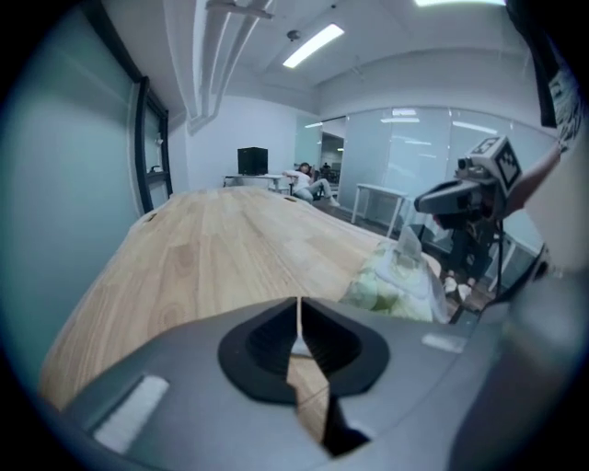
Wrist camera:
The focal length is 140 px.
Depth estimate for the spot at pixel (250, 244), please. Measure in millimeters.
312 mm

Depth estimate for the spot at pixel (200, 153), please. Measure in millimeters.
2288 mm

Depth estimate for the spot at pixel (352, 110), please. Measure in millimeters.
2613 mm

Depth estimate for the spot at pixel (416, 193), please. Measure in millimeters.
2036 mm

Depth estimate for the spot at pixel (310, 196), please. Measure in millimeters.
2351 mm

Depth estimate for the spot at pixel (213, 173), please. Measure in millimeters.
2585 mm

